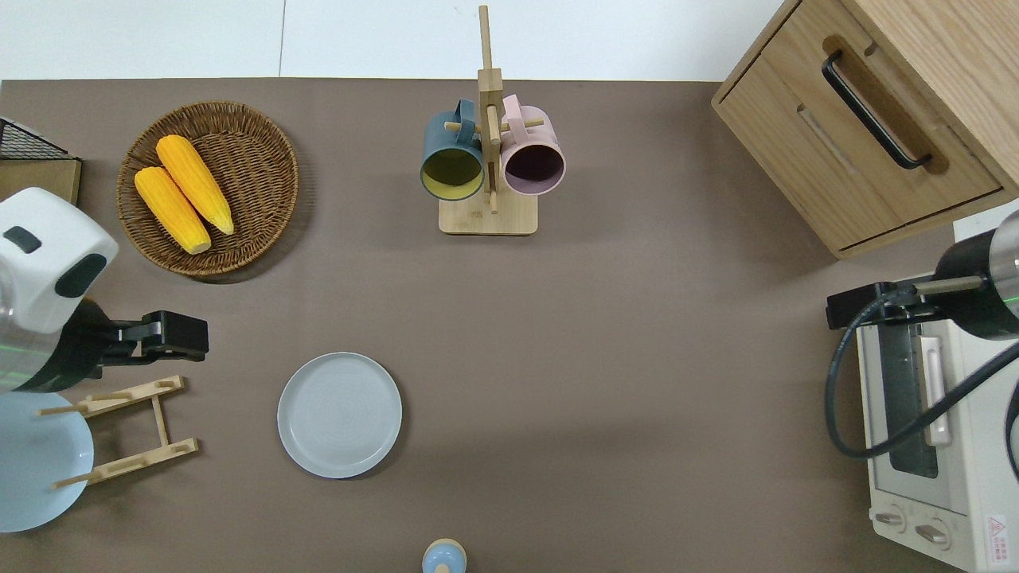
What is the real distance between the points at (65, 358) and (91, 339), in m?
0.022
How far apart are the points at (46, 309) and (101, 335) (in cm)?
7.0
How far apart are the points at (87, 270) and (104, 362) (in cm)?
11.1
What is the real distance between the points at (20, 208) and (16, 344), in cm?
8.6
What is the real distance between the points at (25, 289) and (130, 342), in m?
0.109
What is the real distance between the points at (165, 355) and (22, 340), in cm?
14.0
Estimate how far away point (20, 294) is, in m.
0.313
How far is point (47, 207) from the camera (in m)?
0.340
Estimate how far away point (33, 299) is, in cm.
31.6
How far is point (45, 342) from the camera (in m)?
0.335
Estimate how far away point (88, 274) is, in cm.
34.5
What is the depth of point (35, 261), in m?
0.323
